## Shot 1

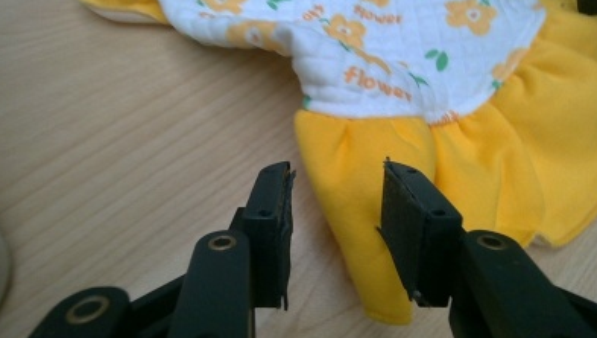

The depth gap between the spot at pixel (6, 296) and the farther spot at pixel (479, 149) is 30 mm.
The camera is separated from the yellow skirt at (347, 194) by 111 mm.
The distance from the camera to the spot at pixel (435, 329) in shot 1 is 125 mm.
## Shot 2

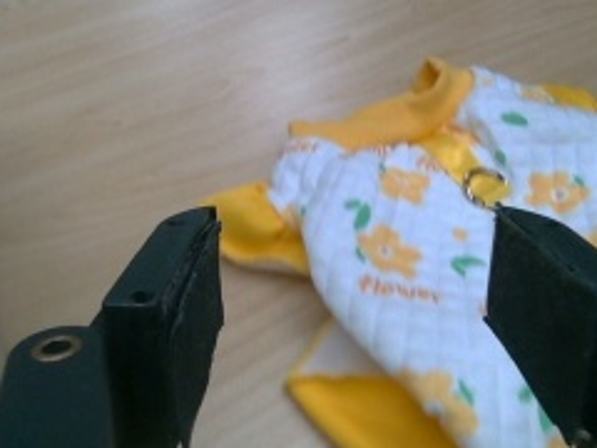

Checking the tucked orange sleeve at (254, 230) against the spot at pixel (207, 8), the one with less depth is the tucked orange sleeve at (254, 230).
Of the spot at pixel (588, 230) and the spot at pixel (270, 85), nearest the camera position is the spot at pixel (588, 230).
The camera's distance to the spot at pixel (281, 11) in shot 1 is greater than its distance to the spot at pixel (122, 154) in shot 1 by 30 mm.
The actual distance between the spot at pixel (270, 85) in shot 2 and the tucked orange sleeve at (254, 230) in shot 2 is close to 131 mm.
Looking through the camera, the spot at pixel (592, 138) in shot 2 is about 267 mm away.
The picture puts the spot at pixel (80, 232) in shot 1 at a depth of 139 mm.
